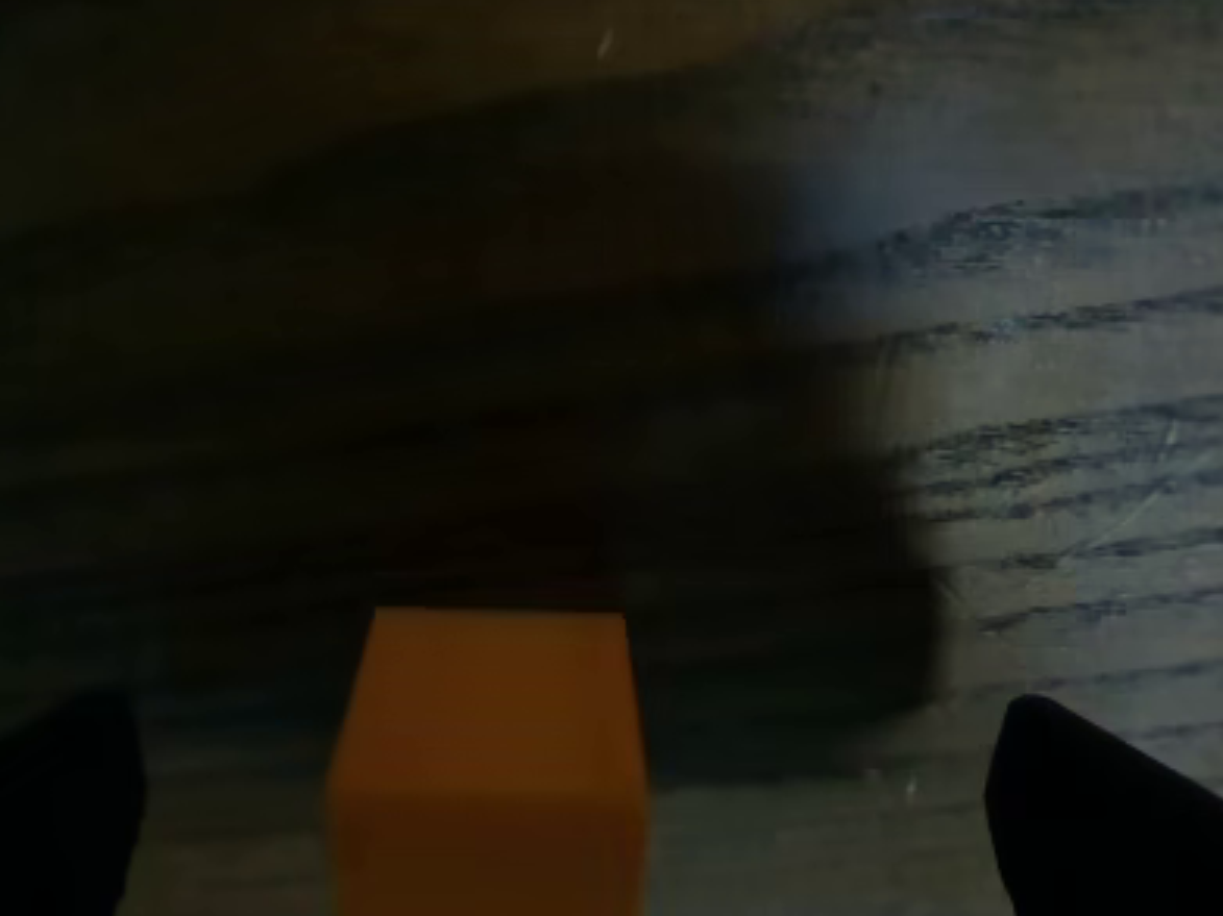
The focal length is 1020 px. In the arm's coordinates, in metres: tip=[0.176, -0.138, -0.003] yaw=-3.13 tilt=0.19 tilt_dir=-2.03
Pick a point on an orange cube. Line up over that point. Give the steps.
Orange cube: at (486, 776)
Where the gripper would land: (556, 759)
Gap right in the picture ≈ -0.006 m
Gap up in the picture ≈ 0.013 m
Picture right, in the arm's axes = (cos(yaw), sin(yaw)) = (cos(-3.13), sin(-3.13)) = (-1.000, -0.012)
Picture up, in the arm's axes = (-sin(yaw), cos(yaw)) = (0.012, -1.000)
Move = gap right × picture right + gap up × picture up = -0.006 × (-1.000, -0.012) + 0.013 × (0.012, -1.000) = (0.006, -0.013) m
Goal = tip + move = (0.176, -0.138) + (0.006, -0.013) = (0.182, -0.151) m
Distance to move = √(0.006² + (-0.013)²) = 0.014 m
Already lined up (within 0.02 m)? 0.014 < 0.02, so yes
